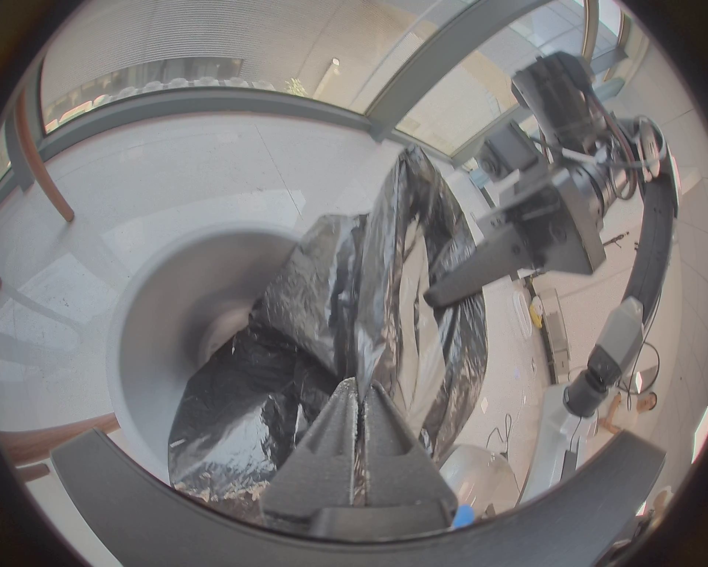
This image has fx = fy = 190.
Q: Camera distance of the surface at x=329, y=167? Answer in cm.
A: Roughly 66.0 cm.
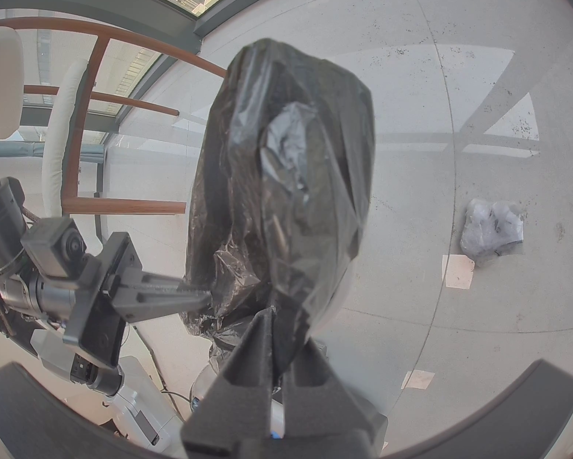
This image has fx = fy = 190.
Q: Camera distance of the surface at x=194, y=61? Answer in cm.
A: Roughly 35.7 cm.
